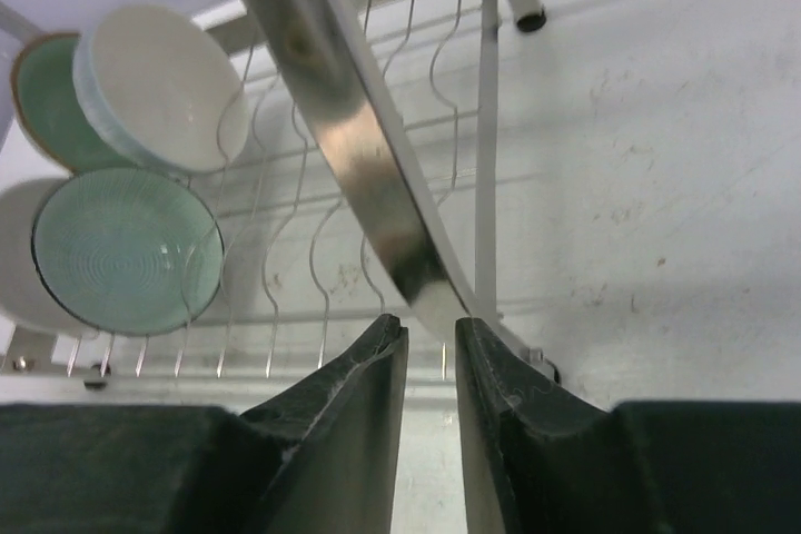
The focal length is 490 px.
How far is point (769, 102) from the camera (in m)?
0.271
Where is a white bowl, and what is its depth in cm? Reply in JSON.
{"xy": [156, 80], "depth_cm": 32.4}
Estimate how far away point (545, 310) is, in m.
0.281
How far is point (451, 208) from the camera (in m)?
0.329
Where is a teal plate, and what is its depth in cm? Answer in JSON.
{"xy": [126, 244], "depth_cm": 31.4}
